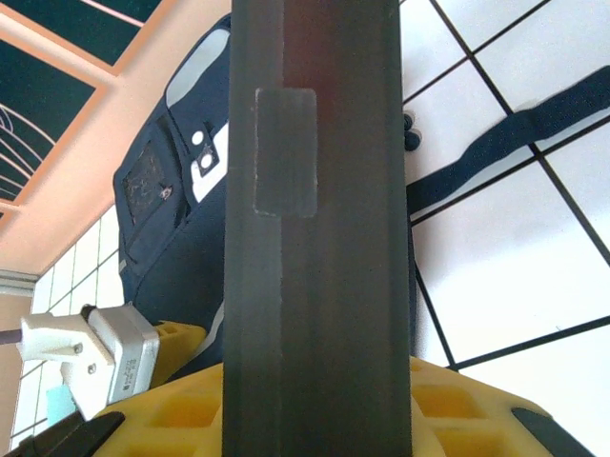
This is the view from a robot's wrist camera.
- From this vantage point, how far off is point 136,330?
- Around 218 mm
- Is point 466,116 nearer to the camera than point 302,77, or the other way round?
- Point 302,77
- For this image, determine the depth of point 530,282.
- Around 217 mm
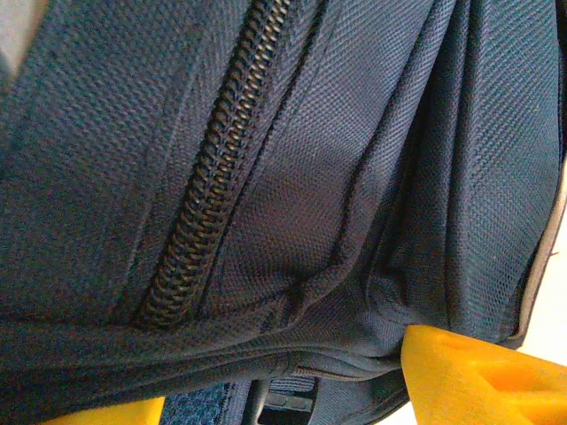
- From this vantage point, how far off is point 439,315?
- Around 105 mm
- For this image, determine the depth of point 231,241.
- Around 84 mm
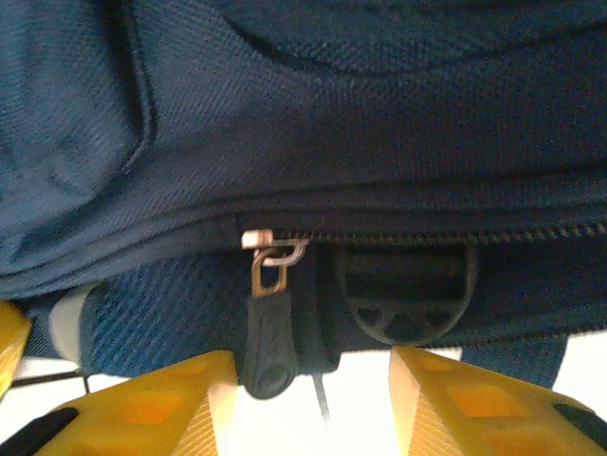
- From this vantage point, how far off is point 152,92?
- Around 73 mm
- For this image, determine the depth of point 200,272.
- Around 96 mm
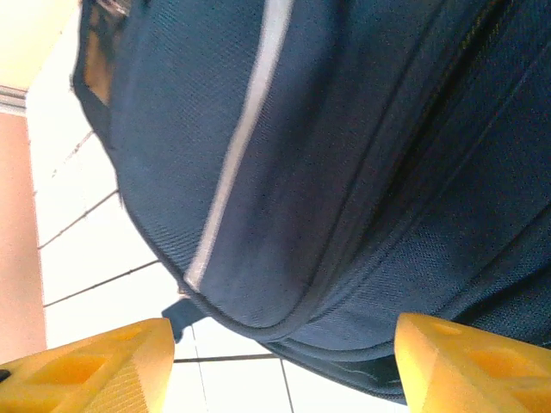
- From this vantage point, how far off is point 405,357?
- Around 87 mm
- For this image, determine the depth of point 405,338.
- Around 86 mm
